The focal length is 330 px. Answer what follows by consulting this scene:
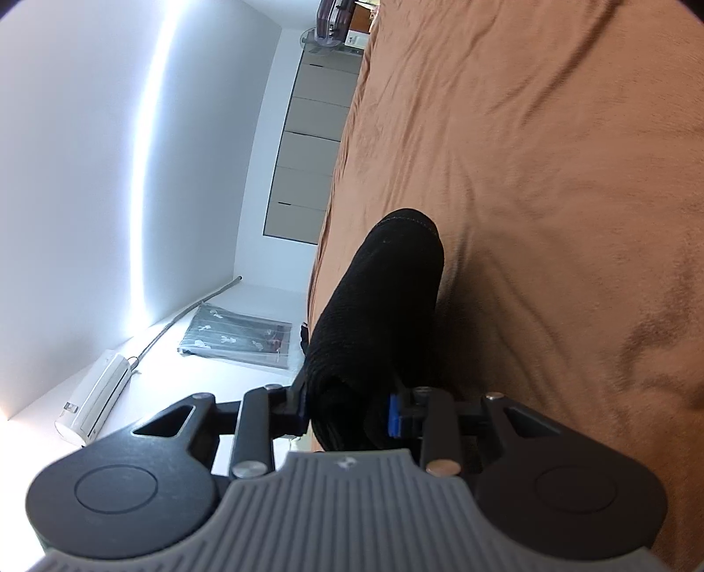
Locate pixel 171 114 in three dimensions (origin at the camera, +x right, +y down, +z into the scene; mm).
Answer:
(-1497, -1469, 2056)

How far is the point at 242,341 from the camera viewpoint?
299.1 cm

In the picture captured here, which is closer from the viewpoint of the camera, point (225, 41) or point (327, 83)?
point (225, 41)

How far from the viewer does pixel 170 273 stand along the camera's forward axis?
285.1 cm

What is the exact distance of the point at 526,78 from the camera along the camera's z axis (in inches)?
8.66

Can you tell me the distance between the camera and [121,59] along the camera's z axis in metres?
1.334

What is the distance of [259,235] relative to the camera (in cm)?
386.9

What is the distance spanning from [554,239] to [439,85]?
1.190ft

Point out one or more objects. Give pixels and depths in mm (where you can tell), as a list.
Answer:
- pants (379, 299)
- air conditioner (95, 414): 1680 mm
- bedspread (550, 176): 195 mm

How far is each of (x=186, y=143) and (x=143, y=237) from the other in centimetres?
90.1

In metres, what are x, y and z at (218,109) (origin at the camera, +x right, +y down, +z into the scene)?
(-1.315, -1.772, 2.569)

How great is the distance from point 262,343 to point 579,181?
122.27 inches

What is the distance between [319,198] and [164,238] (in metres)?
1.838

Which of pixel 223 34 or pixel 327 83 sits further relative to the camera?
pixel 327 83

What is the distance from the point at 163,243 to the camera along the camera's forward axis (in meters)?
2.611

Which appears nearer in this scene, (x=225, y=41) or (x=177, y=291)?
(x=225, y=41)

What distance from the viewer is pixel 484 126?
29.1 cm

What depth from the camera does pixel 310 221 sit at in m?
3.850
